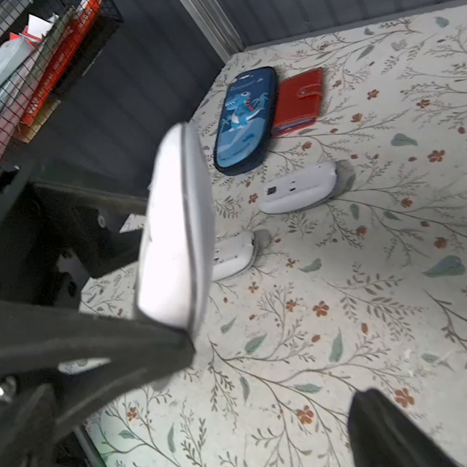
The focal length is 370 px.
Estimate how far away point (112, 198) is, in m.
0.169
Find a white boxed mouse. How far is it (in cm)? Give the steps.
Location: (304, 187)
Opposite edges: (259, 203), (336, 177)
Apparent span = √((336 − 259)² + (203 − 177)²) = 81 px
Real span ≈ 10.5 cm
Depth = focal length × real span ÷ apparent span = 370 × 10.5 ÷ 81 = 48.0 cm
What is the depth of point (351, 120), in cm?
51.7
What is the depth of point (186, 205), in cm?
12.2
